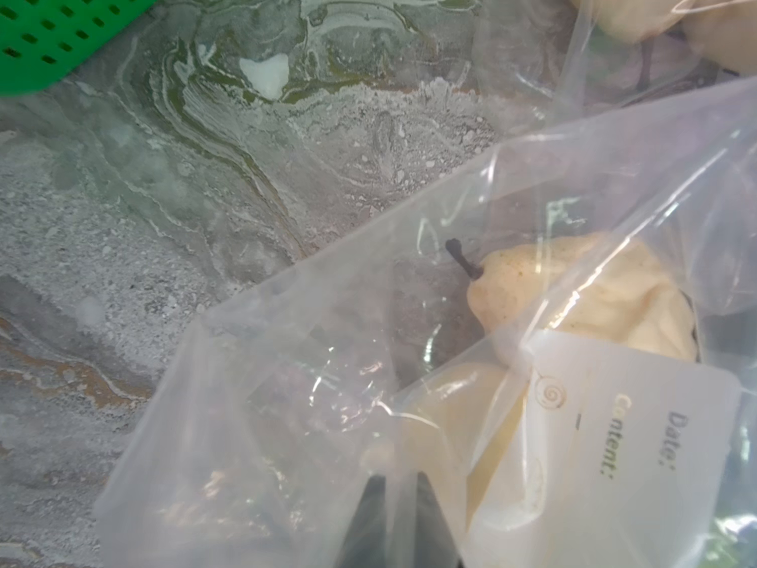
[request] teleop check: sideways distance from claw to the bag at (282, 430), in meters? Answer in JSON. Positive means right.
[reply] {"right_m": -0.055}
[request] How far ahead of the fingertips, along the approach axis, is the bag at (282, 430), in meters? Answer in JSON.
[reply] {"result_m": 0.055}
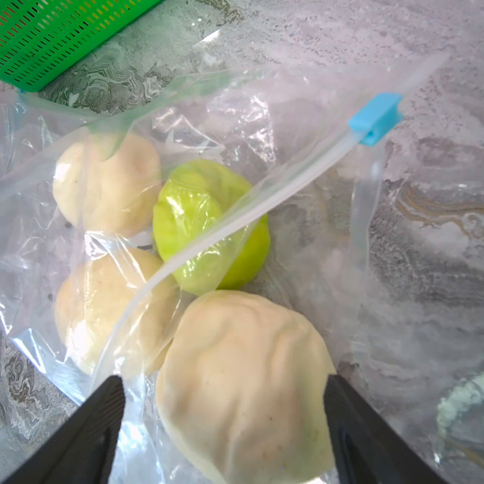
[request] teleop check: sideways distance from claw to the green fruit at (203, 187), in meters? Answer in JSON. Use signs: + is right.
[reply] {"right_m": -0.010}
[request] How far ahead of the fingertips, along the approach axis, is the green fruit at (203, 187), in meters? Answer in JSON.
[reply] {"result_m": 0.073}
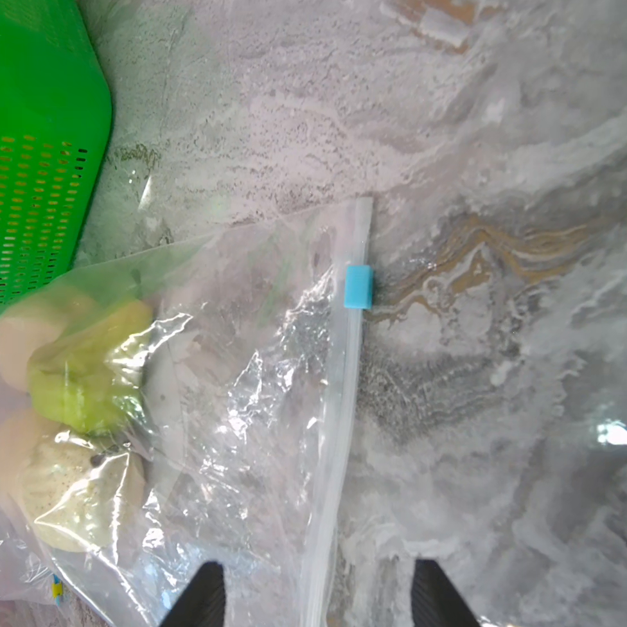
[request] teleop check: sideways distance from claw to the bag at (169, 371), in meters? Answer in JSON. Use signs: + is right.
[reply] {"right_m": -0.093}
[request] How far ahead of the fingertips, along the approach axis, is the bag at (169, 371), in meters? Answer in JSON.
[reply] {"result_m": 0.173}
